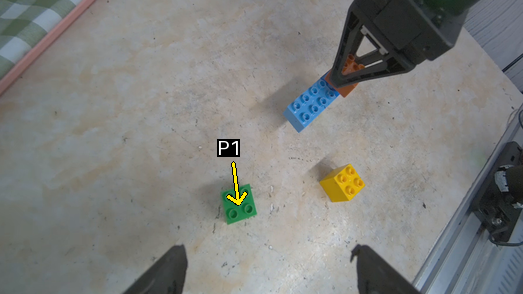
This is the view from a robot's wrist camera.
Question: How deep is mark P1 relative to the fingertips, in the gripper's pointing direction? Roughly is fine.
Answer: 9 cm from the fingertips.

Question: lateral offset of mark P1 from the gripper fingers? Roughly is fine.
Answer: 3 cm left, approximately.

